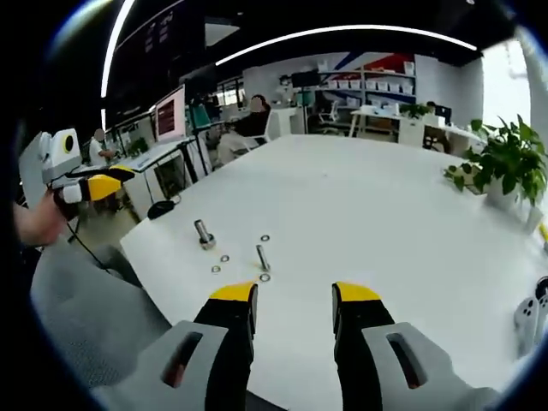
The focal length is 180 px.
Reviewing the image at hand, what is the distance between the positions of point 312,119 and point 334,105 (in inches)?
28.13

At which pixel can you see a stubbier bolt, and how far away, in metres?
[203,233], 0.345 metres

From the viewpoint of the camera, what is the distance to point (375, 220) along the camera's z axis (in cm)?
38.1

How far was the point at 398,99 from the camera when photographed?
3.497 metres

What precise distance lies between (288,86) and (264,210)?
16.961 feet

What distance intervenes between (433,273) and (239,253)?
1.246 feet

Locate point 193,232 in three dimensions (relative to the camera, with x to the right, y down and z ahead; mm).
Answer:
(-245, 71, 414)

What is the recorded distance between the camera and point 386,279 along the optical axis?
252mm

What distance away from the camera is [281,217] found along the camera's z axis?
16.87 inches

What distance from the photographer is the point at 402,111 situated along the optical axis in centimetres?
239.5

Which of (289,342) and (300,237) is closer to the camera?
(289,342)

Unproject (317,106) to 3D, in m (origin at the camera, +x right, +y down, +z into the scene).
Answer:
(0.720, -2.503, 4.107)

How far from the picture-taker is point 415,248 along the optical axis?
29.1 centimetres

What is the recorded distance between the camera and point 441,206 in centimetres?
38.3

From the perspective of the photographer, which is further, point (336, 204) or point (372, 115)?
point (372, 115)

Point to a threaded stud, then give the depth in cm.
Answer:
(262, 257), 28.6 cm

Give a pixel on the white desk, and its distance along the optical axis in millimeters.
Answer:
[385, 214], 392 millimeters

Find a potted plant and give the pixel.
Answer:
(505, 167)

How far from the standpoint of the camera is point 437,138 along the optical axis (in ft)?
8.107

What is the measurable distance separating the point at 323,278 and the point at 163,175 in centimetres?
241.2

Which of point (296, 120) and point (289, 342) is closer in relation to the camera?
point (289, 342)
